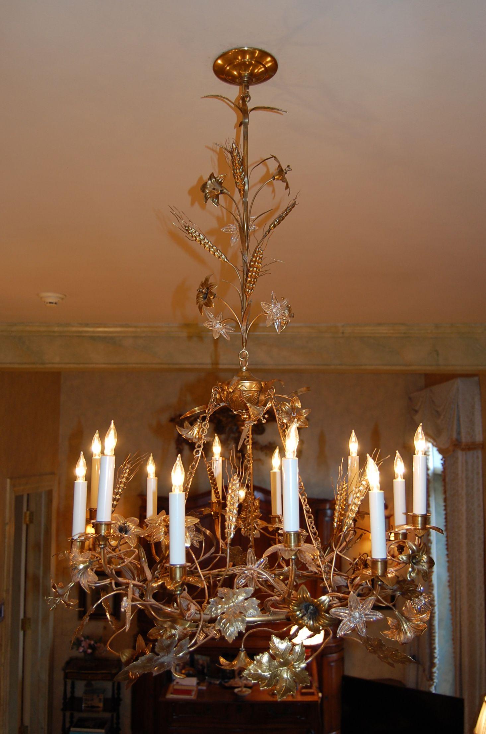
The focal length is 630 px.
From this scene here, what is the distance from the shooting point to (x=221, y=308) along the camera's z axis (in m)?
3.24

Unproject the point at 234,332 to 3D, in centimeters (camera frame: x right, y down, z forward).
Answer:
(-5, -20, 372)

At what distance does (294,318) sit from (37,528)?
332 centimetres

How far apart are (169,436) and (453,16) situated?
5036 mm

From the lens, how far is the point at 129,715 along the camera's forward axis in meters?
5.42

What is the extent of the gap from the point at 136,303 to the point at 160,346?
1.74 ft

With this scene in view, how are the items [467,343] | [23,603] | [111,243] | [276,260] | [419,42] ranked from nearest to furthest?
1. [419,42]
2. [276,260]
3. [111,243]
4. [467,343]
5. [23,603]

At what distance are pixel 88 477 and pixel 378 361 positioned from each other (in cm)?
200

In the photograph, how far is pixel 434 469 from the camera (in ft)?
17.2

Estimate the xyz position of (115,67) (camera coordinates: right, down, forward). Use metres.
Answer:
(-0.25, -0.58, 1.23)

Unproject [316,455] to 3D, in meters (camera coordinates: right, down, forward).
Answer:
(0.69, 0.83, 5.86)

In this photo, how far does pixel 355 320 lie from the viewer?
11.5 feet

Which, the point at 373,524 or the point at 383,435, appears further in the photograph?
the point at 383,435

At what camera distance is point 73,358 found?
143 inches

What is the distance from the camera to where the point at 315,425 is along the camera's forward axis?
232 inches

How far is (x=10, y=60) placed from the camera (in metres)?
1.21

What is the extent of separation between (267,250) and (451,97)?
1.07m

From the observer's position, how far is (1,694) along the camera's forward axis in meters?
4.37

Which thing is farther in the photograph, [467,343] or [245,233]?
[467,343]

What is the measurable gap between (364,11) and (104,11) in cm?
44

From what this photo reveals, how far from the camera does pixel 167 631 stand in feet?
3.88

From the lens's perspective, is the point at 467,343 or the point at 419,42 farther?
the point at 467,343

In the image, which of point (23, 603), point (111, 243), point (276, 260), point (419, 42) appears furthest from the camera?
point (23, 603)
